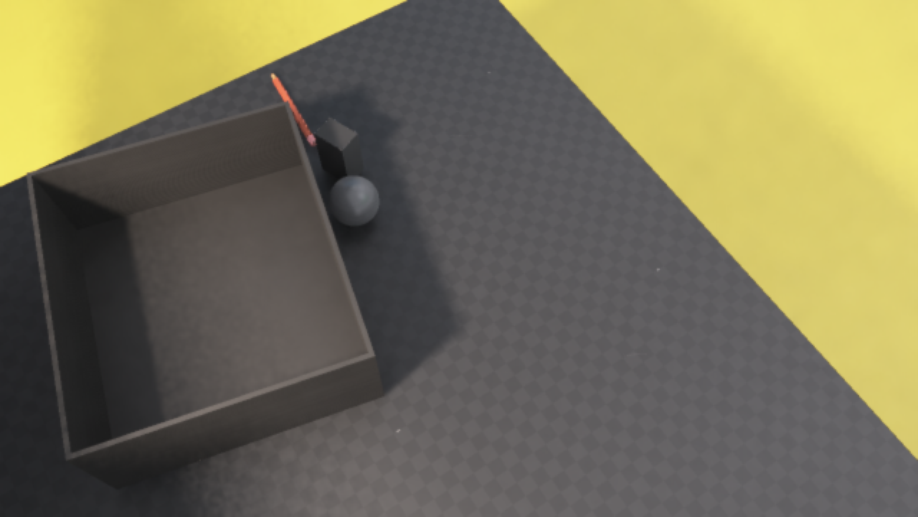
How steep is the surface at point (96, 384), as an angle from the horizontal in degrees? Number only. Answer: 89
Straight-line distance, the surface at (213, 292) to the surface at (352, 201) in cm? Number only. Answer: 18.0
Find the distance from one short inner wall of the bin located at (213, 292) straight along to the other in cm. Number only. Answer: 29.8
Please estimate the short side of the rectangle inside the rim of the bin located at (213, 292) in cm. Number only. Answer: 26.2
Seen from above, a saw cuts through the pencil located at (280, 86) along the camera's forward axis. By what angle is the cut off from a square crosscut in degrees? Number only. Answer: 60
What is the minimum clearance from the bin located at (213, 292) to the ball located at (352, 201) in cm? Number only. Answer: 0.8
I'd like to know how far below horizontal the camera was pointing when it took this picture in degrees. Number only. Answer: 62
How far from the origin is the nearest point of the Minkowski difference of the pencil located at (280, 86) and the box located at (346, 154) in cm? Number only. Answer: 2.8
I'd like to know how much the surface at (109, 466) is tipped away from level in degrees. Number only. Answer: 90
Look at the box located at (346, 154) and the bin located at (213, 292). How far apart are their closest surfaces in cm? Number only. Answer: 1.6
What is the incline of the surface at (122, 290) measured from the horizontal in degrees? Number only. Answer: 0
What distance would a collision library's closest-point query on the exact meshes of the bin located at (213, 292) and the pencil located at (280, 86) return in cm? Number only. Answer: 2.3
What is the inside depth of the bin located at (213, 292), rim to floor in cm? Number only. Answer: 11.0
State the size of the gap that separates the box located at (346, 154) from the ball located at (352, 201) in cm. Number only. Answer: 1.2
